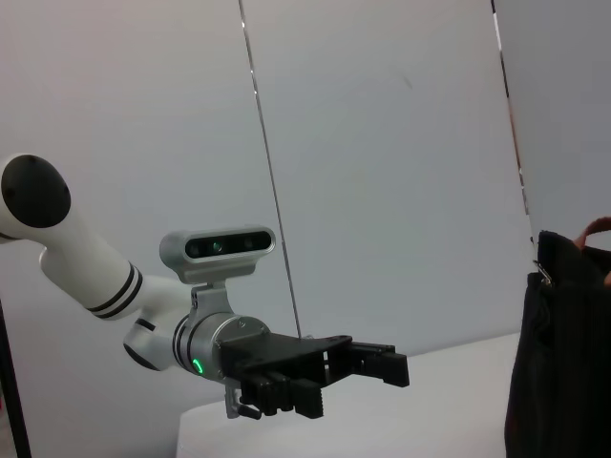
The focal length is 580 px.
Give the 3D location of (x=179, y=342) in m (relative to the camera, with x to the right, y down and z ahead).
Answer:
(-0.122, 0.103, 0.534)

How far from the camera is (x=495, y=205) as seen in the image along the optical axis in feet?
3.340

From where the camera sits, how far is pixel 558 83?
0.884 meters

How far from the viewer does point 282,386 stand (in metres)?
0.400

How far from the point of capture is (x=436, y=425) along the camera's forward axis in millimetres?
746

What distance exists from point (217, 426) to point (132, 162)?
0.422m

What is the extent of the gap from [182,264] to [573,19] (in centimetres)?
66.7

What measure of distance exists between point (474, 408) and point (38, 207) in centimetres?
58.5

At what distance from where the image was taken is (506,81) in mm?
1005

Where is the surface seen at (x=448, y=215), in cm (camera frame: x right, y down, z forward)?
(23.6, -2.6, 100.4)

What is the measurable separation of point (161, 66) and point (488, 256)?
0.632m

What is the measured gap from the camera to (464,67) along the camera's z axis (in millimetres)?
992

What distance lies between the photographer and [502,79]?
3.302ft

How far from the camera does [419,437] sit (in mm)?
722

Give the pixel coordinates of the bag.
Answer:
[558,353]
